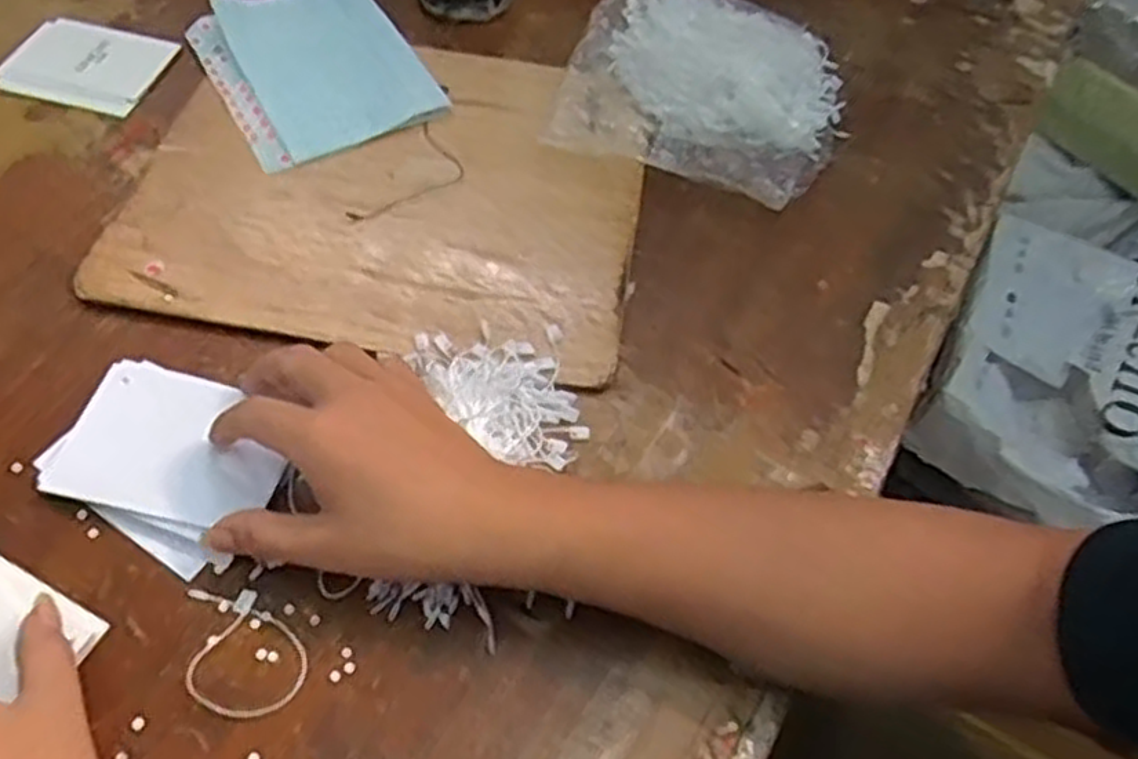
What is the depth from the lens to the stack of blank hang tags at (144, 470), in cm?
43.6
